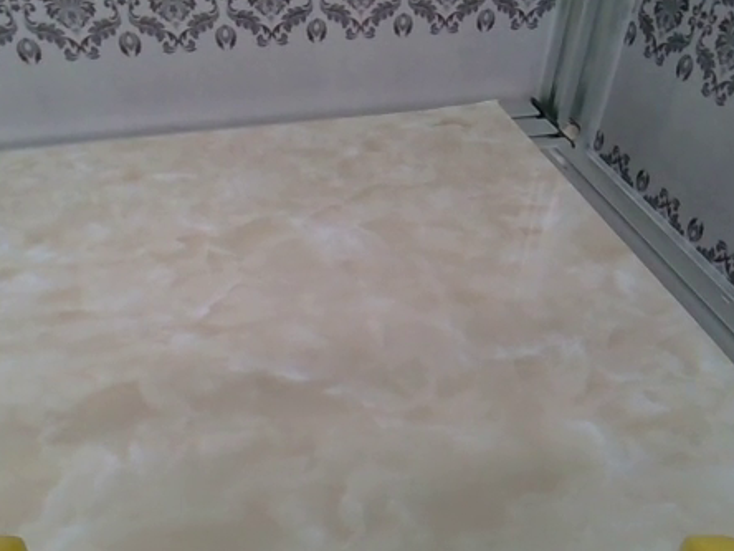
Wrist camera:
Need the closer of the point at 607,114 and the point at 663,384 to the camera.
the point at 663,384
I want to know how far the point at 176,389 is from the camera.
244 millimeters
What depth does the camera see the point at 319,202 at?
347 millimeters
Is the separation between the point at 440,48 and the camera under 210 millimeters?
no
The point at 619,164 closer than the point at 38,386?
no
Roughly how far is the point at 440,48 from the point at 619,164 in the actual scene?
145 millimeters
